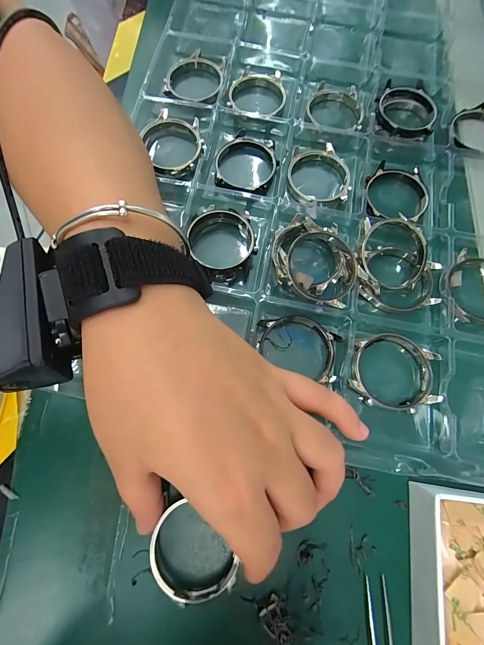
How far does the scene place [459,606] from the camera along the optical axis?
0.477ft

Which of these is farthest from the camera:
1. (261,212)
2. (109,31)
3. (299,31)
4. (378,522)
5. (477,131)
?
(109,31)

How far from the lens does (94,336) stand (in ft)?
0.374

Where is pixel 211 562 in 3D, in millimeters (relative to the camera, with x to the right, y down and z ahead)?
(-16, 128, 159)

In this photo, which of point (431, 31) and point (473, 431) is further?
point (431, 31)

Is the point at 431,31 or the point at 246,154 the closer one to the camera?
the point at 246,154

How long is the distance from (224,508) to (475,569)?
0.486 feet

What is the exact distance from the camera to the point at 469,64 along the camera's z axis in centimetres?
25.6

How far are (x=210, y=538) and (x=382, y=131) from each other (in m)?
0.309

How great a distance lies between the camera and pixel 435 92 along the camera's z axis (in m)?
0.248

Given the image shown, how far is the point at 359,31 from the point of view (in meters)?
0.271

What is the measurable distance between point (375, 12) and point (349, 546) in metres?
0.418

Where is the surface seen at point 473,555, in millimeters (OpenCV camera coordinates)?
(121, 121, 156)

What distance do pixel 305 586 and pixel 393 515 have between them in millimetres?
61

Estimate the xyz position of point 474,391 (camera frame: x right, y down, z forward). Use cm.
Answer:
(14.5, 4.3, 18.5)

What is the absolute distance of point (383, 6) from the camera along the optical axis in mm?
260

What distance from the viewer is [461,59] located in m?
0.254

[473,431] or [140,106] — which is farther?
[140,106]

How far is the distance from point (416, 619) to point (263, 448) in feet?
0.397

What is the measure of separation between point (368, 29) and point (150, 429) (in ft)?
1.255

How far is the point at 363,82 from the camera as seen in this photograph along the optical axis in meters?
0.249

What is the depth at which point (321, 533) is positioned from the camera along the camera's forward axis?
6.49 inches

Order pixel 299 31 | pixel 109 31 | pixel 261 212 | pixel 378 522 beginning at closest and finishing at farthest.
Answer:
1. pixel 378 522
2. pixel 261 212
3. pixel 299 31
4. pixel 109 31
